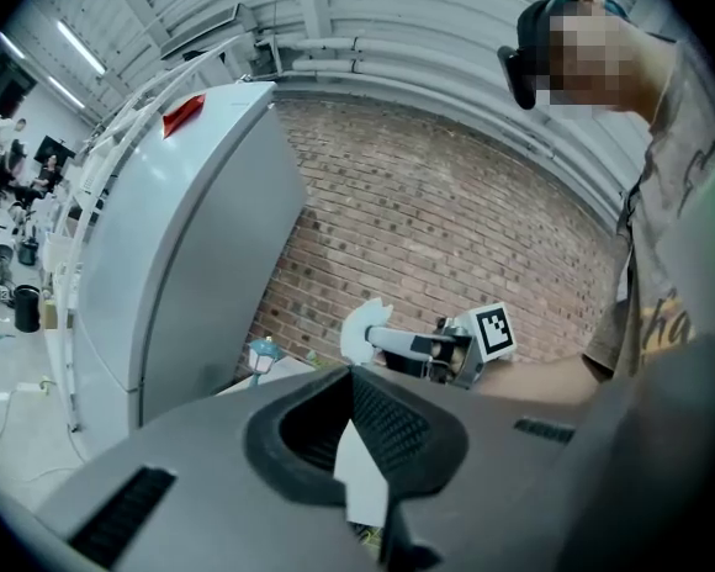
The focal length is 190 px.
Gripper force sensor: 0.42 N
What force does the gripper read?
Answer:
0.42 N
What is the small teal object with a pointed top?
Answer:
It is a small lantern-style lamp.
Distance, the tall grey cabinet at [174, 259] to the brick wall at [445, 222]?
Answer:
Roughly 107 centimeters.
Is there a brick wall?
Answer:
Yes, there is a brick wall in the background.
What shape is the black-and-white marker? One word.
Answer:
Square
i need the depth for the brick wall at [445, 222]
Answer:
Roughly 88 centimeters.
